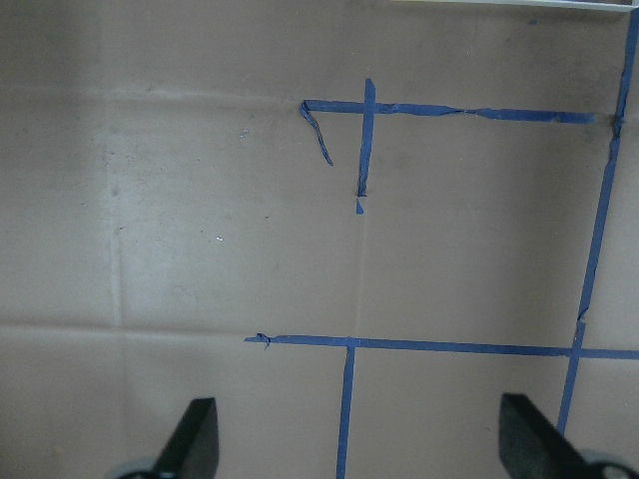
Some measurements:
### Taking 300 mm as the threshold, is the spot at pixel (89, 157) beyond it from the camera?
Yep

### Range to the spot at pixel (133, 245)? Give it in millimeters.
About 470 mm from the camera.

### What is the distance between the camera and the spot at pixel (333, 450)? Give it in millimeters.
I'd say 520 mm.

